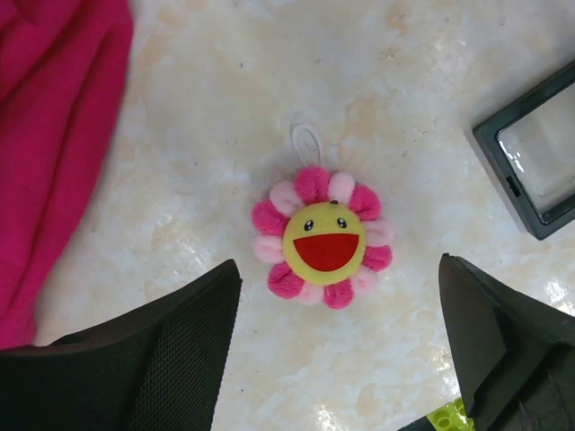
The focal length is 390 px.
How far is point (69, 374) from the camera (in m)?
0.053
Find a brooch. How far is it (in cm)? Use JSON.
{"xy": [322, 241], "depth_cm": 18.2}
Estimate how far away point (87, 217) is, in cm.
19.2
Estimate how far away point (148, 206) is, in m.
0.193
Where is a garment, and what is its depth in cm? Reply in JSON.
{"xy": [29, 153], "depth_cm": 15.8}
